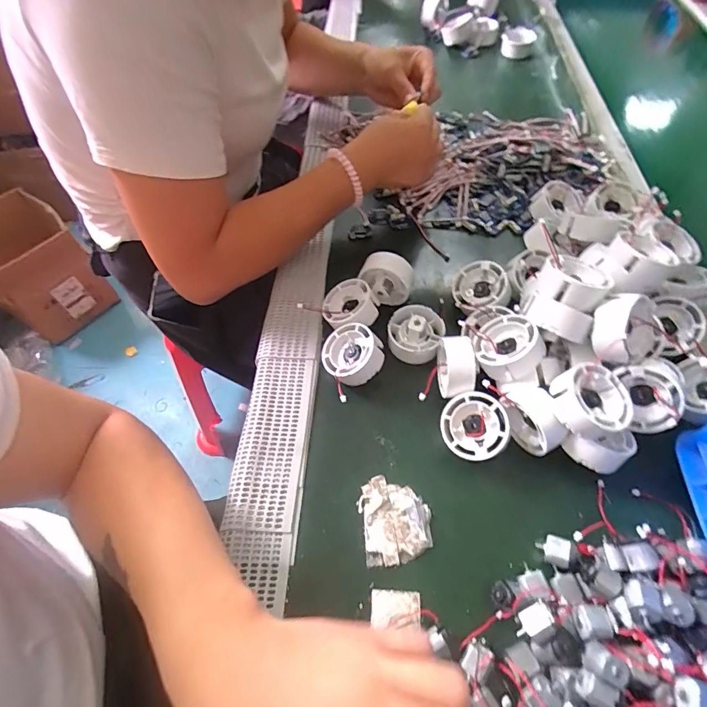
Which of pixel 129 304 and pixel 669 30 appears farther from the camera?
pixel 129 304

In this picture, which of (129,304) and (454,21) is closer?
(454,21)

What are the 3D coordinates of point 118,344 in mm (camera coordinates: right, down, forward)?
(-717, -28, 1280)

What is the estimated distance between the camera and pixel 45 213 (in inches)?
47.74

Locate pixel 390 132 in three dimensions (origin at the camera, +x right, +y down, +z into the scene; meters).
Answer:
(0.039, -0.231, 0.438)

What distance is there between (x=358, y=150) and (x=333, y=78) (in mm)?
241

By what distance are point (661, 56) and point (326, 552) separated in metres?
1.260

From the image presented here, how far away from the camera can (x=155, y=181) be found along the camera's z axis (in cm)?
35.7

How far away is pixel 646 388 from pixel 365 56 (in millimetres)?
523

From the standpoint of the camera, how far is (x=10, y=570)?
282mm

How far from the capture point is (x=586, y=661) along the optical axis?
25.5 cm

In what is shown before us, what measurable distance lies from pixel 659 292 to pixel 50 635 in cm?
57.9

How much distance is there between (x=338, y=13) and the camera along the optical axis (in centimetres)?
83.3

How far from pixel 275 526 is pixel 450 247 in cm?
36.0

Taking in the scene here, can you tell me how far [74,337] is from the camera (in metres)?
1.250

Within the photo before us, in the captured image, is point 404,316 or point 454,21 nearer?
point 404,316

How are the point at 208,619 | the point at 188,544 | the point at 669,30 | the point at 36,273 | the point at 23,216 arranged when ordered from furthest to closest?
the point at 23,216 > the point at 36,273 > the point at 669,30 > the point at 188,544 > the point at 208,619

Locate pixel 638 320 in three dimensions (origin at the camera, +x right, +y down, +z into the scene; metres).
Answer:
(0.230, -0.027, 0.338)

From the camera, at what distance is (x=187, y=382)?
994 millimetres

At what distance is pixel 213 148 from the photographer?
1.245ft

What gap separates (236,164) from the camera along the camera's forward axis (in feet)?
1.630

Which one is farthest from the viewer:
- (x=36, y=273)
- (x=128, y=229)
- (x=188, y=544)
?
(x=36, y=273)

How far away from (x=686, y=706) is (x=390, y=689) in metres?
0.176
